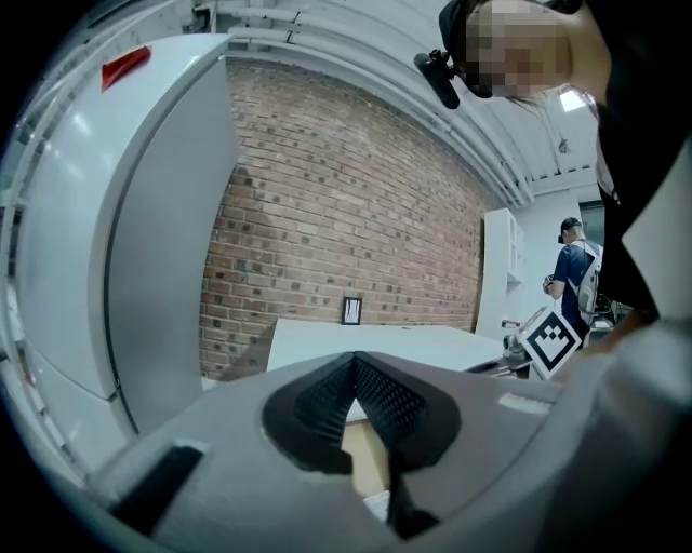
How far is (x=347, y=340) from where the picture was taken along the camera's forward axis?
63.1 centimetres

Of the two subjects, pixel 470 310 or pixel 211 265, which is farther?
pixel 470 310

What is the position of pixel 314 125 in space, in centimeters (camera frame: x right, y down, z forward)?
(-21.6, -90.4, 77.3)

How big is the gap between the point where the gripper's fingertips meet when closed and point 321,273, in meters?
0.733

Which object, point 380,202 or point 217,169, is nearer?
point 217,169

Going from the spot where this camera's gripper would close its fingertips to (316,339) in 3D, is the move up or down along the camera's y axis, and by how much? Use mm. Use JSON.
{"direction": "down", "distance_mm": 198}

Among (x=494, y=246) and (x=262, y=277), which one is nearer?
(x=262, y=277)

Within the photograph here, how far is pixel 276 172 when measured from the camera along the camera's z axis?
28.22 inches

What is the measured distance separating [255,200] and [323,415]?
877 millimetres

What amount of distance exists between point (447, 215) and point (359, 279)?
974 mm

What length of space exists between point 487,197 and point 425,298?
1707 mm

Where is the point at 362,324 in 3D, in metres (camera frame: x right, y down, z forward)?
(0.076, 0.296, 0.920)

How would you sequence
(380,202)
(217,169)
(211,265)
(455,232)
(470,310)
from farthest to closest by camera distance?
(470,310) → (455,232) → (380,202) → (211,265) → (217,169)

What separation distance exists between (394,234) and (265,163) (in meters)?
0.843

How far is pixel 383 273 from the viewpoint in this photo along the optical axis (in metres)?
0.967

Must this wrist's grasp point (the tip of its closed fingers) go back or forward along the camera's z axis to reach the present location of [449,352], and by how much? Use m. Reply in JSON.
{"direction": "forward", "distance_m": 0.502}

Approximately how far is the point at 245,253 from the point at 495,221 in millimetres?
2074

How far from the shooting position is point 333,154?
0.829 metres

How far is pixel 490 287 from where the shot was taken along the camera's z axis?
1.264 meters

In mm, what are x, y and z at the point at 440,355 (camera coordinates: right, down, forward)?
(372, 337, 575)

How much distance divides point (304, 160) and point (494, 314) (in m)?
1.931

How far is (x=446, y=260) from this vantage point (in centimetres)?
119.8

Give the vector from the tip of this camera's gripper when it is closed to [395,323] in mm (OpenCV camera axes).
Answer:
(287, 269, 899)

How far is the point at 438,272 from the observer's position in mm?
1163

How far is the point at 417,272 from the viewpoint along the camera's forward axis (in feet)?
3.533

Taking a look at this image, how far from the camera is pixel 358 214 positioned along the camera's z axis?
89.7cm

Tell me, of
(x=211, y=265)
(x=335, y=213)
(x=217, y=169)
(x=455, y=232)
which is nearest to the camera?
(x=217, y=169)
